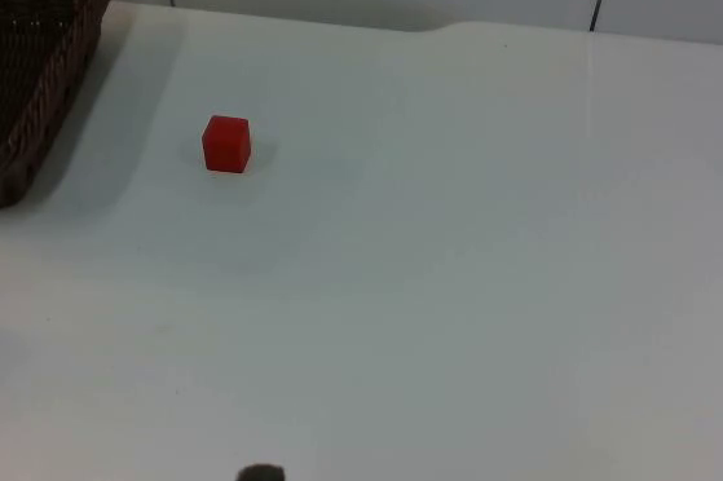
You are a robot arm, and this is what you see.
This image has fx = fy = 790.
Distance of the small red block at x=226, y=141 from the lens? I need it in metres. 0.578
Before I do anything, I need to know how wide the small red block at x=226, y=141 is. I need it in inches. 1.4
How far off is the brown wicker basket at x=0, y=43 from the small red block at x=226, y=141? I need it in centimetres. 27.6
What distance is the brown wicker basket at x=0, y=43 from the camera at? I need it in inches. 27.9
